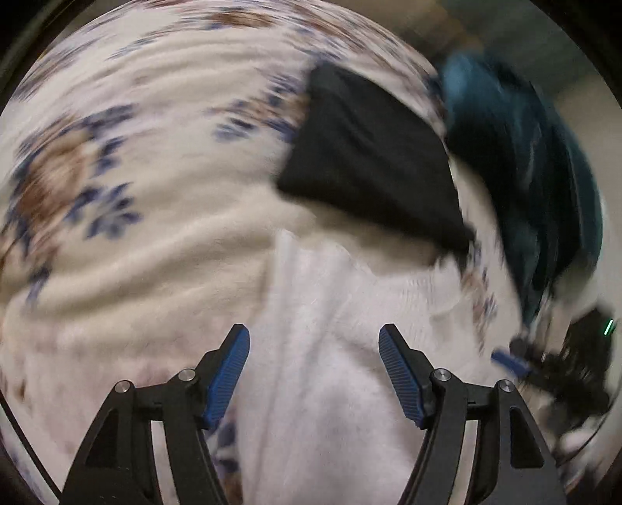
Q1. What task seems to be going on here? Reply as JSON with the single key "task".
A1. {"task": "handling or folding laundry"}

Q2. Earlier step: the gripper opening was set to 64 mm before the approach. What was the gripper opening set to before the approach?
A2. 64 mm

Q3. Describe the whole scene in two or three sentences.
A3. A black gripper with blue ridged fingertips is held over a white piece of fabric lying on a cream blanket with a blue and brown floral pattern. A folded black cloth lies just beyond it, and a dark teal piece of fabric is at the upper right. Part of another black device with a blue tip shows at the right edge.

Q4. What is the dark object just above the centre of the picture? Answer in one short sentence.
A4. It is a folded black cloth.

Q5. What's the z-distance of point column 494, row 211 from the camera? No need to be exact.
A5. 17 in

Q6. Of the two, point column 206, row 105 and the floral blanket at column 136, row 194, which is closest to the camera?
A6. the floral blanket at column 136, row 194

